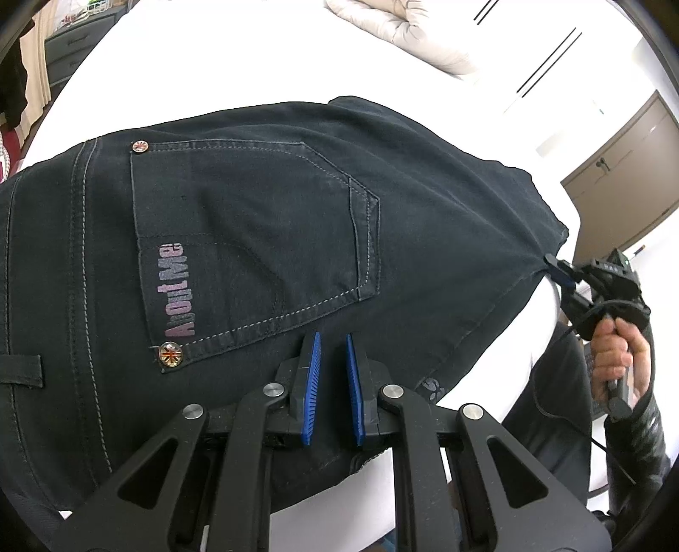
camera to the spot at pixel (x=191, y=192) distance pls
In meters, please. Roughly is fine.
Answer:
It's 0.12 meters away.
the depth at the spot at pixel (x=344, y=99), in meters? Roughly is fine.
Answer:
Roughly 0.23 meters.
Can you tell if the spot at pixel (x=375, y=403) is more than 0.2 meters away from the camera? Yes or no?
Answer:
no
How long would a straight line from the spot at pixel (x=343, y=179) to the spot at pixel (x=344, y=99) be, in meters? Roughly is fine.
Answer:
About 0.14 meters.
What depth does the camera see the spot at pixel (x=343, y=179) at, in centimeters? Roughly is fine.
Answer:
Looks like 17 centimeters.
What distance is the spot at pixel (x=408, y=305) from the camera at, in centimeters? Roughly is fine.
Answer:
Its depth is about 15 centimeters.
